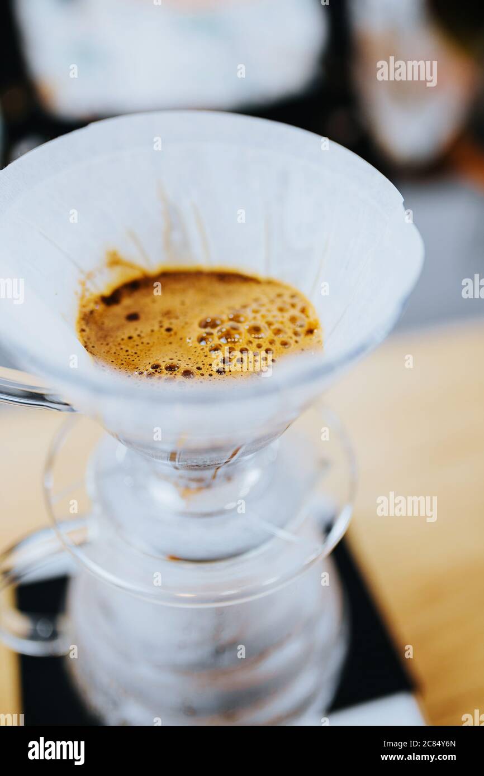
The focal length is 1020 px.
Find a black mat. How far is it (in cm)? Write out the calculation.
Position in the image: (354, 681)
Edge pixels: (22, 669), (388, 644)
Size in the image = sqrt((388 - 22)^2 + (669 - 644)^2) = 367 px
Real size ≈ 13.5 cm
Depth = focal length * real size / size in the image = 1020 * 13.5 / 367 = 37.5 cm
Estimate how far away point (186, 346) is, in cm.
30.0
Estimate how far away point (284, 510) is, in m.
0.328
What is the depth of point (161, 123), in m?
0.298
